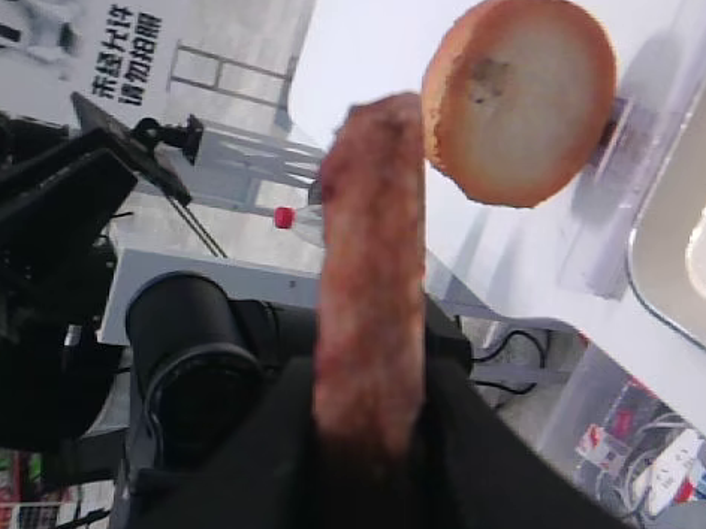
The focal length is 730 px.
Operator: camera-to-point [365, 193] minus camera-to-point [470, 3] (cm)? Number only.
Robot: -37.6
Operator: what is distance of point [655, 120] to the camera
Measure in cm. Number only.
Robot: 31.9
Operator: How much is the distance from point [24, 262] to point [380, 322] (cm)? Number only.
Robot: 28.6
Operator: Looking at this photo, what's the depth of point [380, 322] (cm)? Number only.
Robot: 9.0
